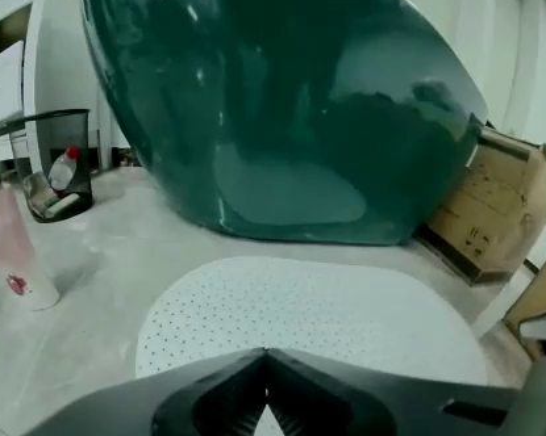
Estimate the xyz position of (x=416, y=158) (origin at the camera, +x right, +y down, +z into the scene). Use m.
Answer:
(0.327, -0.146, 0.406)

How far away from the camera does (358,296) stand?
1.159ft

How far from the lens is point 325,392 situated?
55mm

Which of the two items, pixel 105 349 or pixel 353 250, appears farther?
pixel 353 250

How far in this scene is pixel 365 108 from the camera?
312mm

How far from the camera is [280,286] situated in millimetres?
331

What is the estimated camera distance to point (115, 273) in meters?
0.26

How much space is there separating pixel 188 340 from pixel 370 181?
440 mm

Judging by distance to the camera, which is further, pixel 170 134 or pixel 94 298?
pixel 170 134

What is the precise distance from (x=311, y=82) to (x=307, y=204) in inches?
8.75

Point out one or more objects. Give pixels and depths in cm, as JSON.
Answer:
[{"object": "tub", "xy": [265, 82], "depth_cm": 25.9}, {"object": "mat", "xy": [303, 310], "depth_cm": 29.1}]

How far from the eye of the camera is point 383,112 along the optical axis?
0.32 metres

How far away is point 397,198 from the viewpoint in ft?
1.53

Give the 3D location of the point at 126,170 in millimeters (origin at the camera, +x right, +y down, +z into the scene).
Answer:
(-633, -230, 753)

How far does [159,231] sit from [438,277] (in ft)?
2.63

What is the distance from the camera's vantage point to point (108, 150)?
0.70m

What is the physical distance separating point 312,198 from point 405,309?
11.95 inches

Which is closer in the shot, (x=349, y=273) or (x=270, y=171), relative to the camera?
(x=270, y=171)
